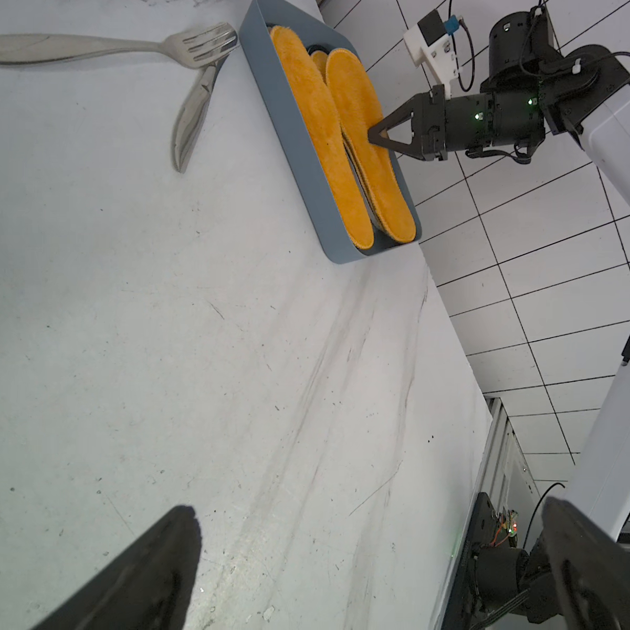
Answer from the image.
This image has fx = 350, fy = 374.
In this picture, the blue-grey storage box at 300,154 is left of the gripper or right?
left
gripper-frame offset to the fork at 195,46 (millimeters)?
145 to the left, 146 up and 314 forward
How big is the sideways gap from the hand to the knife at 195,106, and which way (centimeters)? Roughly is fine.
14 to the left
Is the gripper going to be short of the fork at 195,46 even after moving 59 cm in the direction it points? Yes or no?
no
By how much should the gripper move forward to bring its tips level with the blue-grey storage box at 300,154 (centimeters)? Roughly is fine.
33
